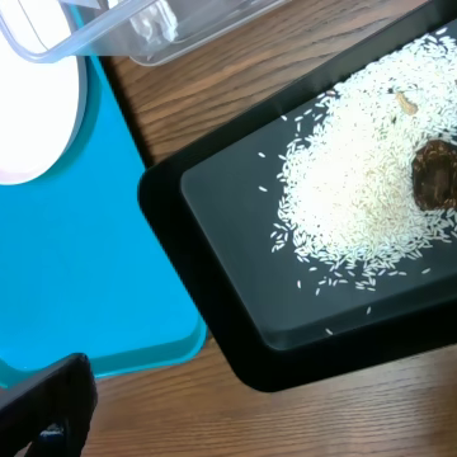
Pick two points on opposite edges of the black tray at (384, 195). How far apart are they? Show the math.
True span: about 19.6 cm
Opposite edges: (333, 58), (441, 347)
Span in pixels = sqrt((441 - 333)^2 + (347 - 58)^2) = 309 px
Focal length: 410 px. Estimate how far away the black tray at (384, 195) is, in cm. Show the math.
Depth = focal length * true span / span in pixels = 410 * 19.6 / 309 = 26.0 cm
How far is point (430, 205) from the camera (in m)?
0.267
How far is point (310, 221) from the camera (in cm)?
29.8
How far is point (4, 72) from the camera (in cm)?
32.8
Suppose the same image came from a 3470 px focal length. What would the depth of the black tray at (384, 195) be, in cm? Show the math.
Depth = focal length * true span / span in pixels = 3470 * 19.6 / 309 = 220.1 cm
